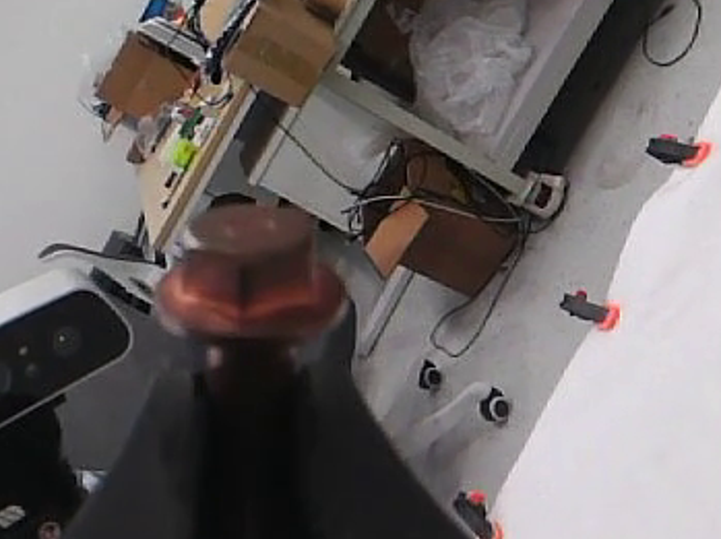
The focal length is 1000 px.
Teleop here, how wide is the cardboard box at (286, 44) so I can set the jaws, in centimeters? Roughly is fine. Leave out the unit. 19
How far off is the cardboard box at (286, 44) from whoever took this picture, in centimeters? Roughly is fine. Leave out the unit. 218
